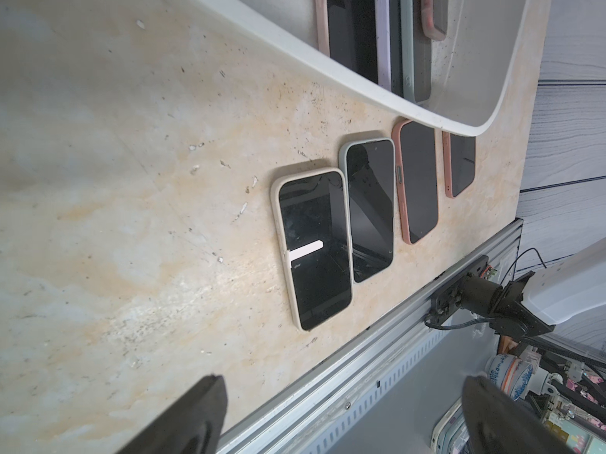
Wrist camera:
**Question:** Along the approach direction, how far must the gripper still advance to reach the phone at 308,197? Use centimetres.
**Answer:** 15.7 centimetres from the fingertips.

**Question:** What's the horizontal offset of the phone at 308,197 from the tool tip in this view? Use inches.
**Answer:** Probably 0.9 inches to the left.

